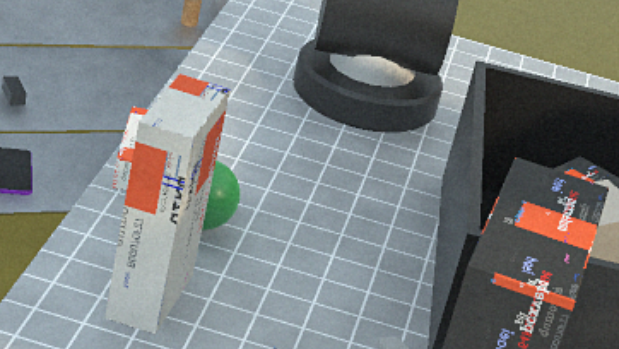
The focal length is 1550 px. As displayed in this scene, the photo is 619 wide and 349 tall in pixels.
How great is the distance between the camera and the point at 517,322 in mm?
884

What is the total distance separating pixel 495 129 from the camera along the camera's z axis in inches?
53.56

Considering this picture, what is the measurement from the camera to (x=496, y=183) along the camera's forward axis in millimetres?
1386

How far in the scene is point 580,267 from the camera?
2.952 ft

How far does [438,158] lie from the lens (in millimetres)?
1432

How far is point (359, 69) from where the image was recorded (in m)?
1.452

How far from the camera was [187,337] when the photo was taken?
1.111 m
